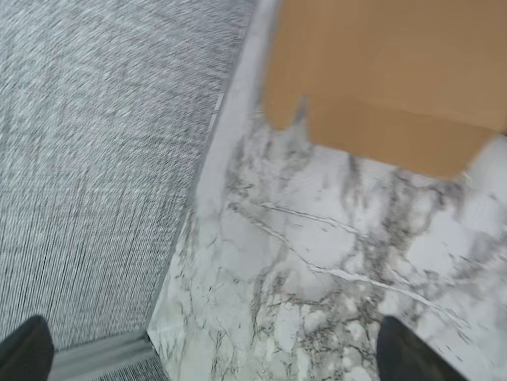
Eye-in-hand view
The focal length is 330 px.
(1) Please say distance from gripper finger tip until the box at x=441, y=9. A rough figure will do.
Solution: 35 cm, roughly.
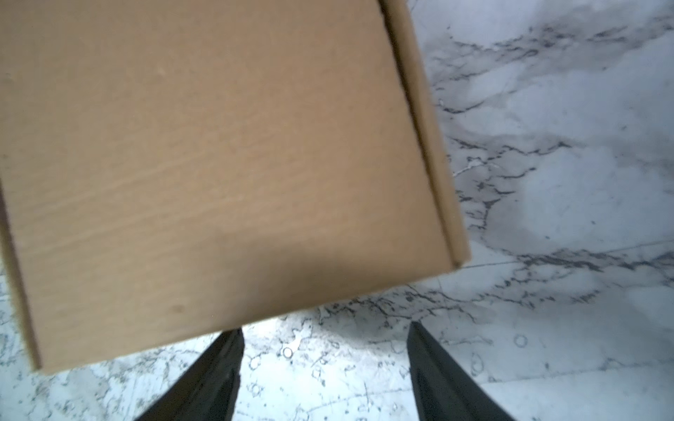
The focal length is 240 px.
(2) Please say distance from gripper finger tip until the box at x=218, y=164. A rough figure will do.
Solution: 7 cm, roughly.
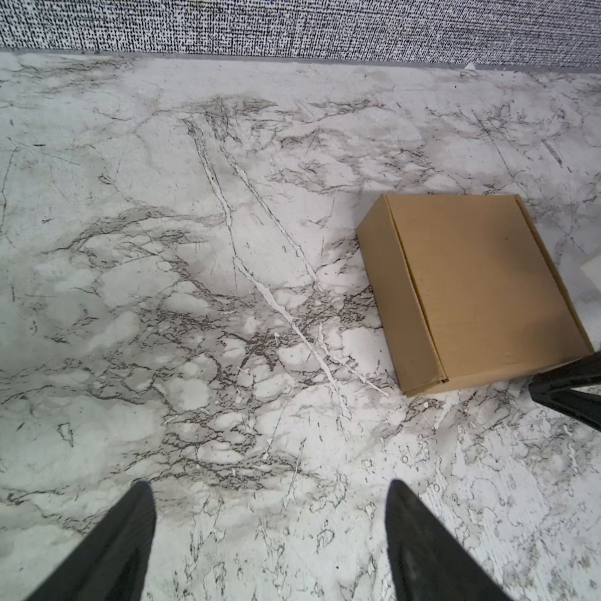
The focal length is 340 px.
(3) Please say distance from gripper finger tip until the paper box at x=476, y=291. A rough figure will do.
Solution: 24 cm, roughly.
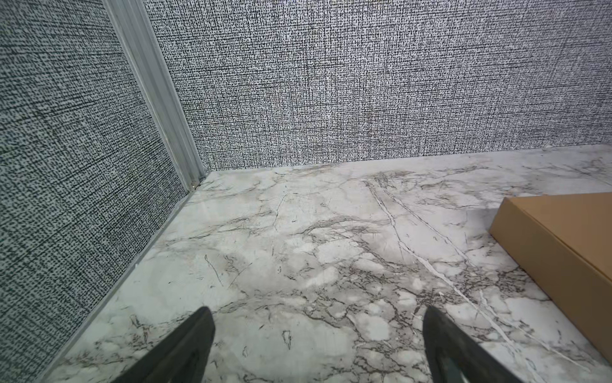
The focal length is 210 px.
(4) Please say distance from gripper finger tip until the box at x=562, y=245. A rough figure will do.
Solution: 24 cm, roughly.
